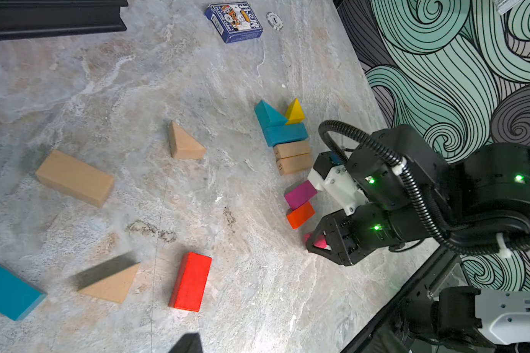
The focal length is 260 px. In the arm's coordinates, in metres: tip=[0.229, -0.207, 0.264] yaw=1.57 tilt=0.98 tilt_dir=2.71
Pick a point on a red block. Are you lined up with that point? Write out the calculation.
Red block: pixel (186, 298)
Where the gripper would land if it went straight down: (167, 319)
Gap right in the picture ≈ 0.012 m
Gap up in the picture ≈ 0.021 m
Picture right, in the arm's axes = (cos(yaw), sin(yaw)) = (cos(1.57), sin(1.57)) = (0.001, 1.000)
Picture up, in the arm's axes = (-sin(yaw), cos(yaw)) = (-1.000, 0.001)
Move = gap right · picture right + gap up · picture up = 0.012 · (0.001, 1.000) + 0.021 · (-1.000, 0.001) = (-0.021, 0.012) m
Goal = tip + move = (0.229, -0.207) + (-0.021, 0.012) = (0.208, -0.195) m
Distance to move = √((-0.021)² + 0.012²) = 0.024 m
Lined up (within 0.02 m)? 0.024 ≥ 0.02, so no
